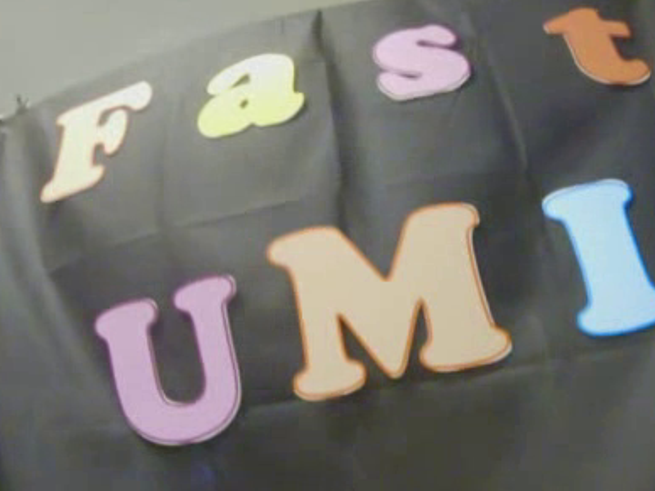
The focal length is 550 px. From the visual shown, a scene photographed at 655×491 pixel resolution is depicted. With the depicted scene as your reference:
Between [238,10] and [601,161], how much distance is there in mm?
1053

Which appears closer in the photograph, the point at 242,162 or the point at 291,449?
the point at 291,449

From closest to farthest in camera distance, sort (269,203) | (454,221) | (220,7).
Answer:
(454,221) < (269,203) < (220,7)

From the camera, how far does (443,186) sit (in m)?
0.970

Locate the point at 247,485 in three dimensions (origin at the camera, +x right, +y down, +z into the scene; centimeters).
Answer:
(-14.9, 45.1, 84.5)

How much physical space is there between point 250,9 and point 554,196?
1.030 metres

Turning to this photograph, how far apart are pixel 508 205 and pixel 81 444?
0.932 m

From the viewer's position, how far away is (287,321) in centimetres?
93.2

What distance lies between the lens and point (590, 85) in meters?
0.997

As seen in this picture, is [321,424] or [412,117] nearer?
[321,424]

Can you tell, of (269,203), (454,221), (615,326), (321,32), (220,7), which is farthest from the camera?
(220,7)

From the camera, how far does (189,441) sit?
2.939 ft

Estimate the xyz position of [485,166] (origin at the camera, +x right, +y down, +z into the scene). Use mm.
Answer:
(273, -174, 968)

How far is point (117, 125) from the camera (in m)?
1.236

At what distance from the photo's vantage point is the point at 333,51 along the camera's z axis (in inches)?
46.85

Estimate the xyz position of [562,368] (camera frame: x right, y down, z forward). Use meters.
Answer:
(0.362, 0.206, 0.774)

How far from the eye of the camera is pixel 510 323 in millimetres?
836

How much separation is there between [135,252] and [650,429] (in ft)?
3.234

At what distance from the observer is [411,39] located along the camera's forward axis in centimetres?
115.9

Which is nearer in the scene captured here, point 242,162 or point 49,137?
point 242,162

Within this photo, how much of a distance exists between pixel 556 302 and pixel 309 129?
61.0 centimetres

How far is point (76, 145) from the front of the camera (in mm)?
1239

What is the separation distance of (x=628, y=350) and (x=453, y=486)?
37.4 cm
